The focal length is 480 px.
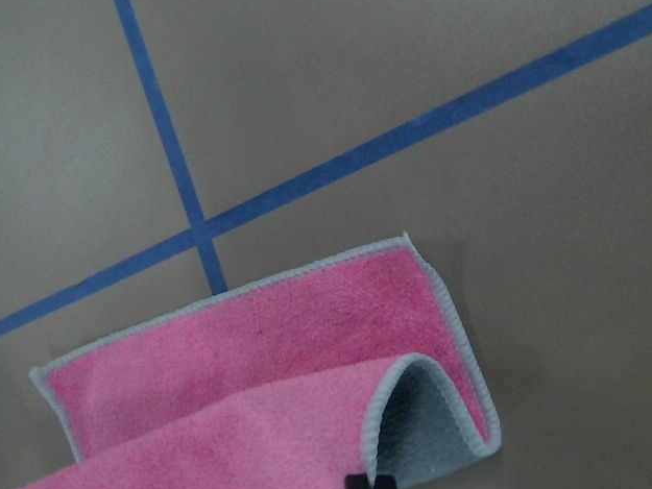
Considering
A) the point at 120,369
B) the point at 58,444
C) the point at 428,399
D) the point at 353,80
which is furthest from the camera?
the point at 58,444

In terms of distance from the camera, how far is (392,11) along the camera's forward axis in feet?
0.691

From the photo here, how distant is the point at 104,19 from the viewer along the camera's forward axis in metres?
0.275

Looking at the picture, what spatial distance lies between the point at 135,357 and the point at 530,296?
0.688ft

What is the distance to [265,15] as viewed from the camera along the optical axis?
23.5 cm

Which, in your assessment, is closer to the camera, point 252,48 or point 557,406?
point 557,406

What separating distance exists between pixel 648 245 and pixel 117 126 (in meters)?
0.266

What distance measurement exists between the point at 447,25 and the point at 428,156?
5.5cm

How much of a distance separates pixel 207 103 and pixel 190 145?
0.024m

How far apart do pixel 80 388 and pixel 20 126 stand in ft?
0.556

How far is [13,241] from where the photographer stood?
31.2cm

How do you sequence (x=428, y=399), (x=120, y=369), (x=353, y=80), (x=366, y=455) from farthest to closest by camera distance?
(x=120, y=369) → (x=353, y=80) → (x=428, y=399) → (x=366, y=455)

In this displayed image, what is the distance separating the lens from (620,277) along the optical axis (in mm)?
180

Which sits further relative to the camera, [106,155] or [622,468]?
[106,155]

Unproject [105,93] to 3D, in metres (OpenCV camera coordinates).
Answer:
(-0.127, -0.087, 0.277)

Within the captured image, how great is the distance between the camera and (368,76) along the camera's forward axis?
0.708 feet

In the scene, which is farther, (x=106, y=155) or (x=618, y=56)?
(x=106, y=155)

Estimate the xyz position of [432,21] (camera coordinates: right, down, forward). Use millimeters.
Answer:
(45, -95, 204)

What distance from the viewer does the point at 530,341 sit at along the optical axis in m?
0.193

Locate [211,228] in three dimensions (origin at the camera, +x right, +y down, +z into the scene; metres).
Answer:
(-0.060, -0.008, 0.251)

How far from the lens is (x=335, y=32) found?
22.1cm

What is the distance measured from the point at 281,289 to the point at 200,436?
0.253 feet

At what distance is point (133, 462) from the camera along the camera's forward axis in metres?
0.237
